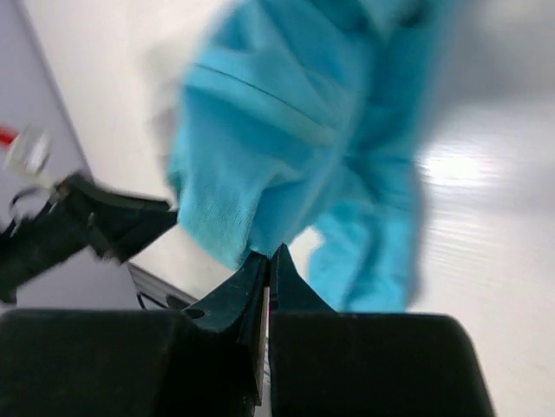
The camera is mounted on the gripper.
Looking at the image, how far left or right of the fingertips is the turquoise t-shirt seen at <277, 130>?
Right: 0.2 cm.
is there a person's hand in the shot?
no, no hands in view
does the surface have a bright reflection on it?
yes, on the right side
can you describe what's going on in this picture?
a dark gripper at the bottom of the view is up against a crumpled turquoise piece of fabric on a pale, shiny surface. another black mechanical part, which looks like a second robot arm, reaches in from the left and touches the cloth too. the picture is a bit blurry.
